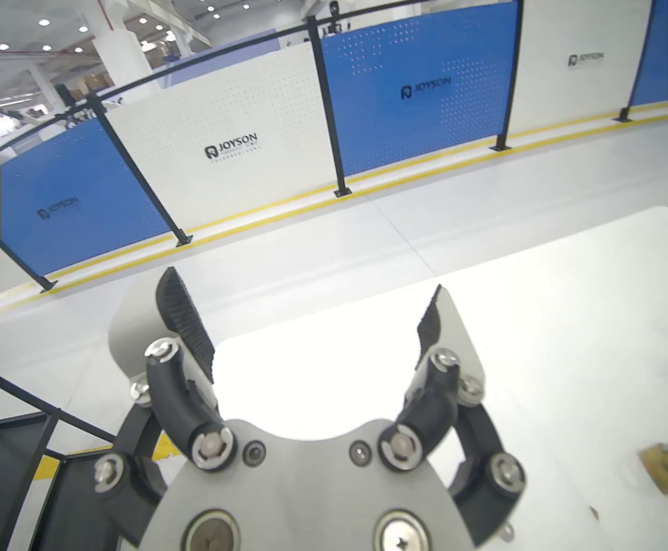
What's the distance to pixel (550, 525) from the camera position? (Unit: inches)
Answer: about 8 inches
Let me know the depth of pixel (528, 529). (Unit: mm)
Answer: about 211 millimetres
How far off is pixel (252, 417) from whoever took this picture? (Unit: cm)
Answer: about 36 centimetres
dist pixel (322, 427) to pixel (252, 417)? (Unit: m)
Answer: about 0.10 metres
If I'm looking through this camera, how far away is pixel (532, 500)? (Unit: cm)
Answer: about 23 centimetres
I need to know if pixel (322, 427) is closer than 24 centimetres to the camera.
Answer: no
